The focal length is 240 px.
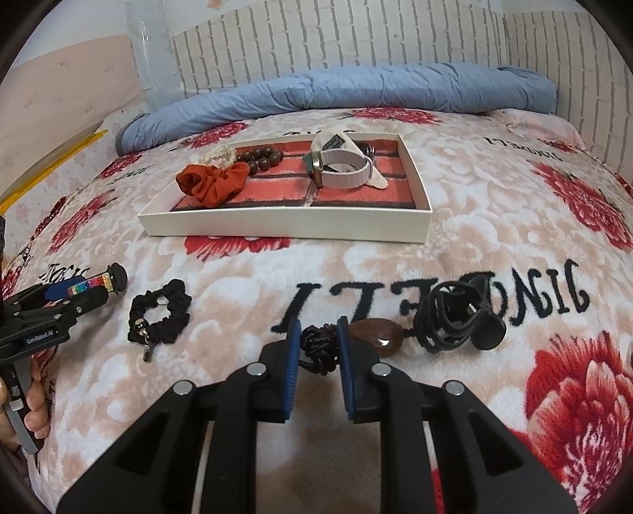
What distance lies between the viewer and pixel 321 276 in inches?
7.43

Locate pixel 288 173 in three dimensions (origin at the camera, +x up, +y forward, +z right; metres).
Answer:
(0.123, 0.332, -0.041)

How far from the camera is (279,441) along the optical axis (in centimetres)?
9.9

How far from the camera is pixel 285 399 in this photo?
2.60 inches

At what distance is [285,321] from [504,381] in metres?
0.15

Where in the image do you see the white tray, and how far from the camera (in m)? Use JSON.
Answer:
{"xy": [285, 225], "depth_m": 0.215}

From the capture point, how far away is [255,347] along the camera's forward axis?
0.479ft

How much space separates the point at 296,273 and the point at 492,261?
0.17 m

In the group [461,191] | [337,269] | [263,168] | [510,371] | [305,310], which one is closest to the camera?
[510,371]

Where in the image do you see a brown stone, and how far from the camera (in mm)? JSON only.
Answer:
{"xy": [376, 336], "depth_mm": 128}

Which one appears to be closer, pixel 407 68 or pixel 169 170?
pixel 169 170

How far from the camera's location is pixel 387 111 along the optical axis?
0.63 m

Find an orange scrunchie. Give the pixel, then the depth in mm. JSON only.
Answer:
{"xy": [214, 182], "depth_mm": 281}

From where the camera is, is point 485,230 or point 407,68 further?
point 407,68

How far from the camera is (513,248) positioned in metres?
0.17

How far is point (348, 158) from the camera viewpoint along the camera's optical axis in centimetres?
29.0

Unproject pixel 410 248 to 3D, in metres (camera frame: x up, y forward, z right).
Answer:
(0.010, 0.199, 0.080)

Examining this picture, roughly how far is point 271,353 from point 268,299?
89mm

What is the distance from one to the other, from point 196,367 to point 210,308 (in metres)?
0.05

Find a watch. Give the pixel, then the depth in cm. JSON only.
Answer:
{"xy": [340, 166], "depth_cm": 30.1}

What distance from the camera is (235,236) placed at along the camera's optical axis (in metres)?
0.24
